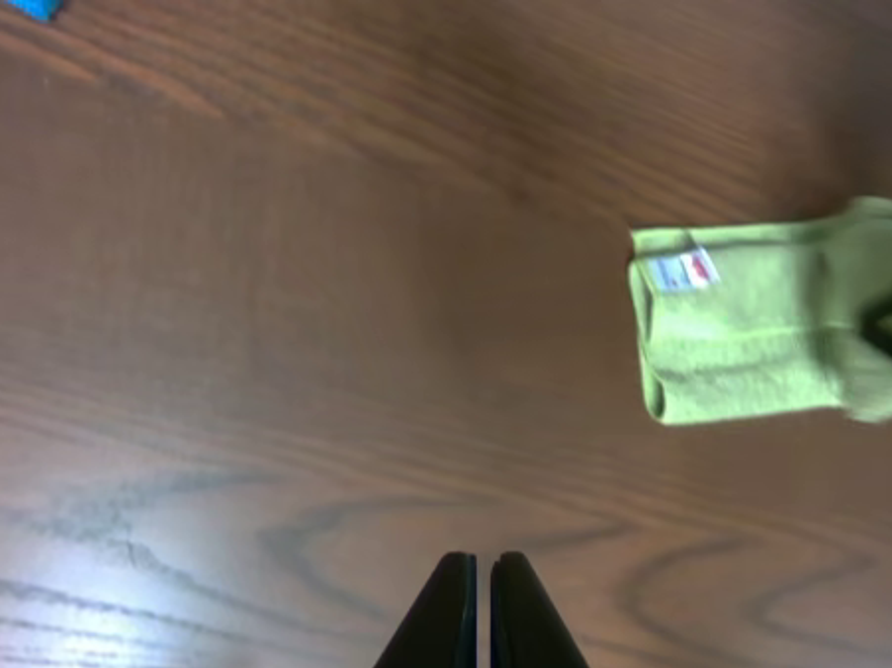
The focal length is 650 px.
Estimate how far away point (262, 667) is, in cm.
33.5
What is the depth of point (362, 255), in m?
0.361
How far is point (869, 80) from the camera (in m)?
0.475
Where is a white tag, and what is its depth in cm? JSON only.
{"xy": [683, 273], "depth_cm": 41.8}
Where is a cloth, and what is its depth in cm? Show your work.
Pixel: (754, 348)
Opposite edges: (806, 221), (809, 407)
Size in the image = sqrt((809 - 806)**2 + (407 - 221)**2) = 186 px
Physical size ~ 12.9 cm
Depth = focal length * physical size / size in the image = 650 * 12.9 / 186 = 45.1 cm
